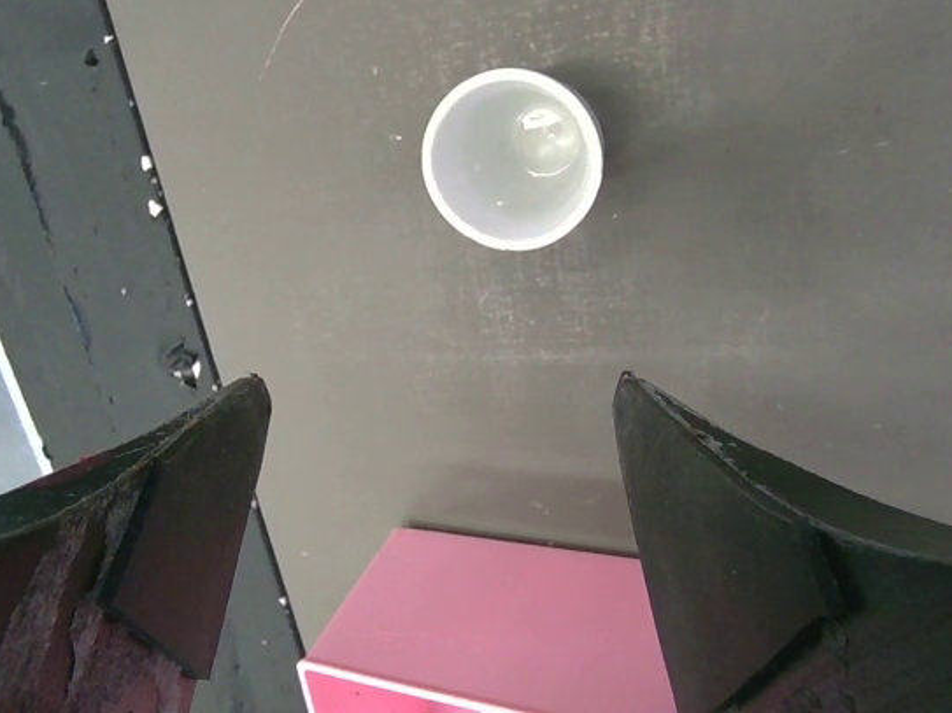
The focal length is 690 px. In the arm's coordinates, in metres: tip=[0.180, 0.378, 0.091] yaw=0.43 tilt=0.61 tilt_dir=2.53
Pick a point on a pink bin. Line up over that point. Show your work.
Pink bin: pixel (454, 624)
Going straight down, the gripper lands at: (526, 282)
Error right in the picture ~ -0.007 m
Error up in the picture ~ -0.102 m
Picture right, in the arm's axes = (cos(yaw), sin(yaw)) = (cos(0.43), sin(0.43)) = (0.909, 0.417)
Picture up, in the arm's axes = (-sin(yaw), cos(yaw)) = (-0.417, 0.909)
Move = error right * picture right + error up * picture up = -0.007 * (0.909, 0.417) + (-0.102) * (-0.417, 0.909) = (0.036, -0.096) m
Target = tip + move = (0.180, 0.378) + (0.036, -0.096) = (0.216, 0.282) m
Distance to move = sqrt(0.036**2 + (-0.096)**2) = 0.103 m
Already lined up (within 0.02 m)? 0.103 >= 0.02, so no
